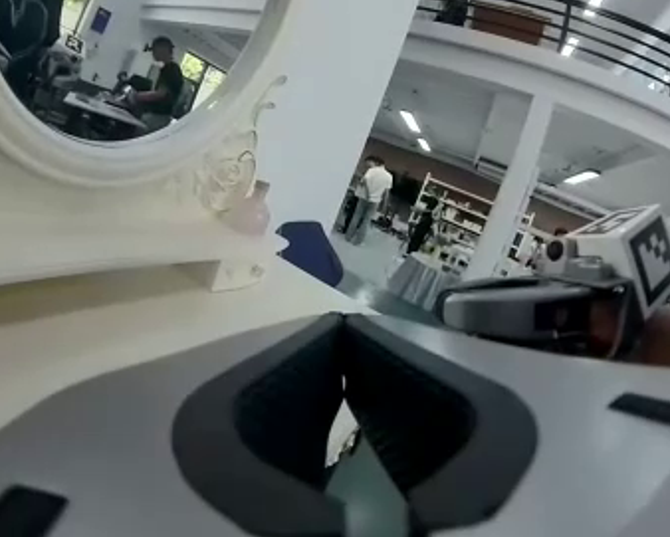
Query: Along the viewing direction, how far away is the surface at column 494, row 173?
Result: 448.5 centimetres
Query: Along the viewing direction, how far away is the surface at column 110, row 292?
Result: 38.4 centimetres
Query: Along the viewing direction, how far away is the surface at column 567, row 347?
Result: 19.3 centimetres
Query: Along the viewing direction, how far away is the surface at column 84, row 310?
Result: 33.1 centimetres
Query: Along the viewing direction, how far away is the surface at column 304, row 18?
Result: 43.9 centimetres
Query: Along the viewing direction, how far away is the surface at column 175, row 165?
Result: 41.5 centimetres
